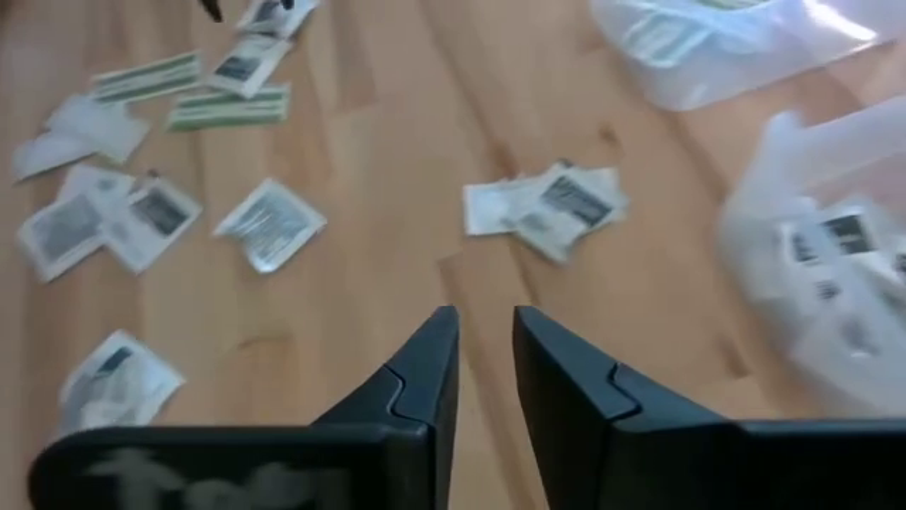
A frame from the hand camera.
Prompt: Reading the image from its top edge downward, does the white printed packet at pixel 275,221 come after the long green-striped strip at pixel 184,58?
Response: yes

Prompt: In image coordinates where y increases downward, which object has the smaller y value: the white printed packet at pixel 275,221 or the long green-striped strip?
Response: the long green-striped strip

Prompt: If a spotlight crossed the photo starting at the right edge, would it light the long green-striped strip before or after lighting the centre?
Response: after

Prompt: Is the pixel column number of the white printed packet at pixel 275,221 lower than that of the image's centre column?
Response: yes

